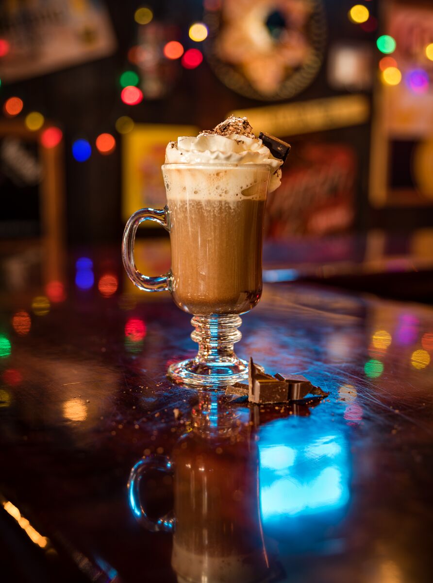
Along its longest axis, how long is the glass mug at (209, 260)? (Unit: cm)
Lengthwise, the glass mug at (209, 260) comes in at around 15.1 cm.
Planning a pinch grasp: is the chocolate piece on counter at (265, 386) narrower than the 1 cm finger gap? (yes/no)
No.
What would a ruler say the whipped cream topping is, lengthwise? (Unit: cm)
Measured end to end, the whipped cream topping is approximately 7.6 cm.
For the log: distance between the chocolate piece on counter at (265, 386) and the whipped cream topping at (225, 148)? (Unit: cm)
The distance separating the chocolate piece on counter at (265, 386) and the whipped cream topping at (225, 148) is roughly 16.1 cm.
